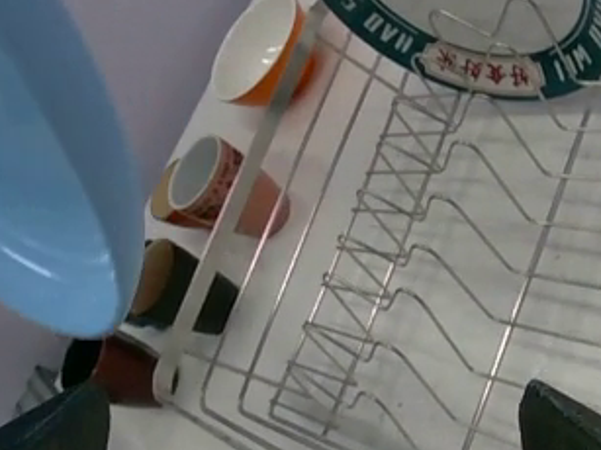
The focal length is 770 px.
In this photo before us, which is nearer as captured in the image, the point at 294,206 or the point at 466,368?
the point at 466,368

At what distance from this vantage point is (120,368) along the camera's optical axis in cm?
62.9

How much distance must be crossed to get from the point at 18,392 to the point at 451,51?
0.655m

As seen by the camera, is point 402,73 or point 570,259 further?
point 402,73

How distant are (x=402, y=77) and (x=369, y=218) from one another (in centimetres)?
12.4

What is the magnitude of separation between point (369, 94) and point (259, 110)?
0.518 feet

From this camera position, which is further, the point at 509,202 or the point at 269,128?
the point at 269,128

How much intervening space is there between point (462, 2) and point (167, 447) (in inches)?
16.64

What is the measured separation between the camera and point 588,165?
44.8cm

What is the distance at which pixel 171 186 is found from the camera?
64.4 cm

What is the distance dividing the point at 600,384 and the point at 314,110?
1.268 ft

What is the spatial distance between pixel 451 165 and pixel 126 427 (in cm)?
39.0

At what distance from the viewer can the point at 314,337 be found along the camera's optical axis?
555mm

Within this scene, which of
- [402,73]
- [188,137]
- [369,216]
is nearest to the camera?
[369,216]

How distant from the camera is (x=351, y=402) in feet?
1.670

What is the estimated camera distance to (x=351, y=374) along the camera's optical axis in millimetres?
514

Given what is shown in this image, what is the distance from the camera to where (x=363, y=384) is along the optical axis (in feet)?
1.665

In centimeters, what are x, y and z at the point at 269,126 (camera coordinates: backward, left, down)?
(-61.0, 2.4, -7.7)

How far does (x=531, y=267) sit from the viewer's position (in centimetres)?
44.3

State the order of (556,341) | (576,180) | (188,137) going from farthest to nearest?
1. (188,137)
2. (576,180)
3. (556,341)

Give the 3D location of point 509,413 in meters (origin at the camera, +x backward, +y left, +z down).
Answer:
(-0.415, -0.115, 0.104)

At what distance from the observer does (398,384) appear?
0.485 metres

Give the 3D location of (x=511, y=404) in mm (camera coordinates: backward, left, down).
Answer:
(-418, -117, 99)
